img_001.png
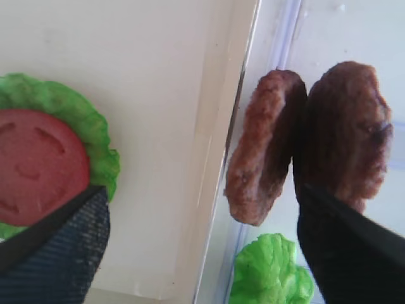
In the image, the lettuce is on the left.
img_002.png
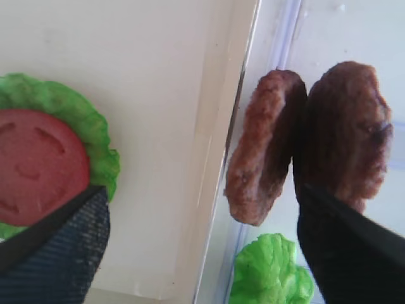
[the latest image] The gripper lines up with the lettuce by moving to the left.
